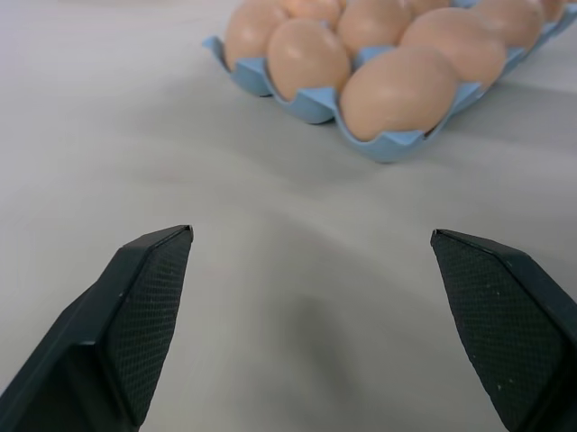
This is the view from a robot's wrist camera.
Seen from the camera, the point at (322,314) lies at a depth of 12 centimetres.
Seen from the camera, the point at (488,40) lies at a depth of 16 centimetres.
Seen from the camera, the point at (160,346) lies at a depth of 8 centimetres.
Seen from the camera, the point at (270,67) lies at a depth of 17 centimetres.
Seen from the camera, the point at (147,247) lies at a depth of 8 centimetres.
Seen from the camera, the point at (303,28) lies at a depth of 16 centimetres.
